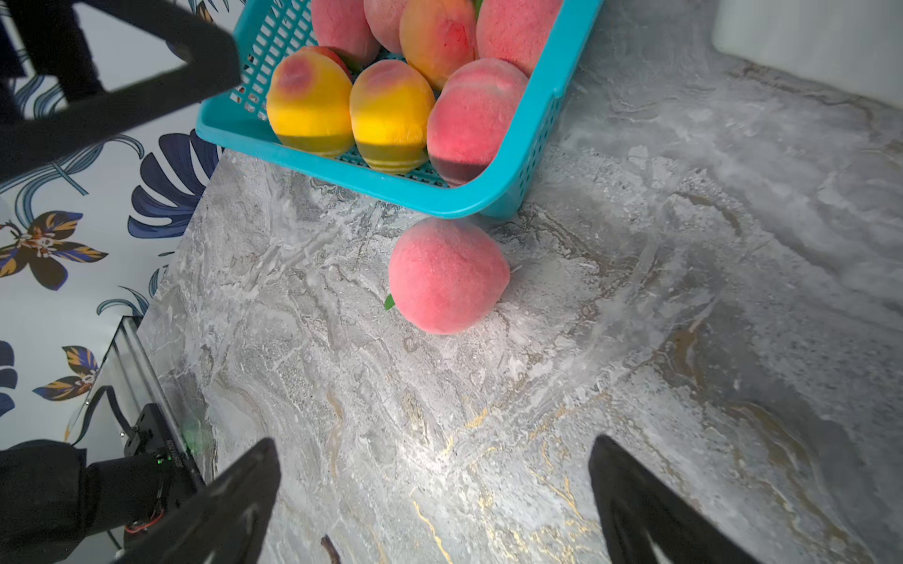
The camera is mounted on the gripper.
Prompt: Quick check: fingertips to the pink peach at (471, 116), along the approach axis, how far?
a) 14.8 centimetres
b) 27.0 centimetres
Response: a

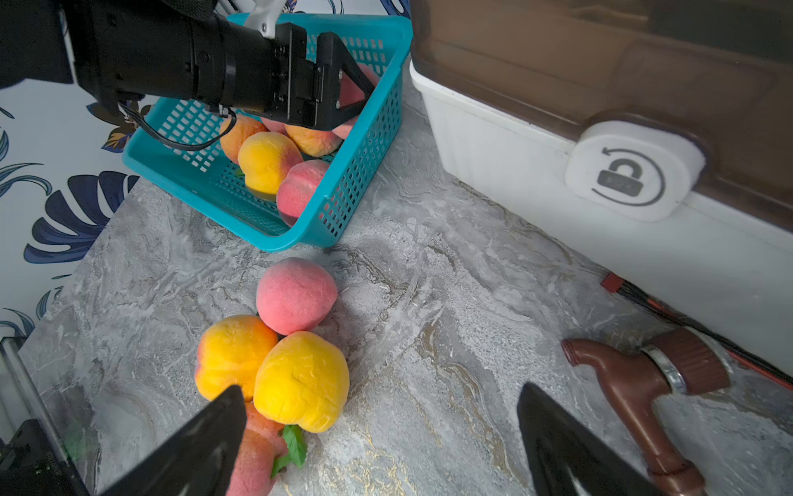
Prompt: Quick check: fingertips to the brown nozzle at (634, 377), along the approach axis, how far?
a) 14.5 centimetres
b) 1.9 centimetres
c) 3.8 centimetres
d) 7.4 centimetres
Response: d

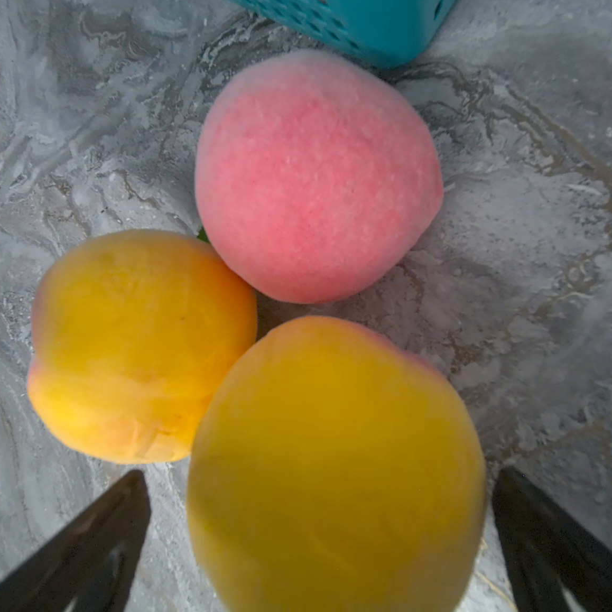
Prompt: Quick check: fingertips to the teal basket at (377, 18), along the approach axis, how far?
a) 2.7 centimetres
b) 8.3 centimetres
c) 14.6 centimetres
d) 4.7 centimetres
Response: b

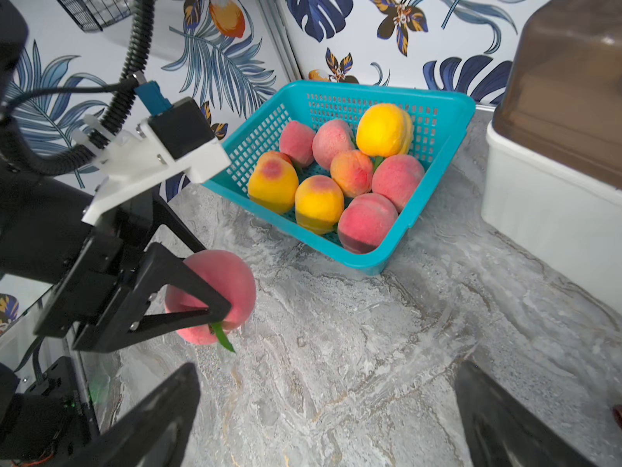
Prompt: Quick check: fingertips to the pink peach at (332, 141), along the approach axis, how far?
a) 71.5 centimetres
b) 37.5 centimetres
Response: b

